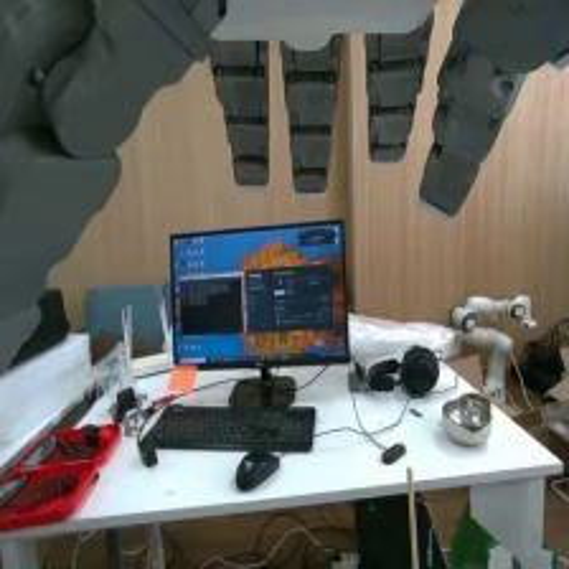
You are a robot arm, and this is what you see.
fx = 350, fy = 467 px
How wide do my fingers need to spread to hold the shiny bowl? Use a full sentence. The span of the shiny bowl from edge to edge is 11 cm.
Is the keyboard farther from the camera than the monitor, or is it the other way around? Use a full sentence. Comparing the keyboard with the monitor, the object at greater depth is the monitor.
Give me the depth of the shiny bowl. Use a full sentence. The camera's distance to the shiny bowl comes out to 81 cm.
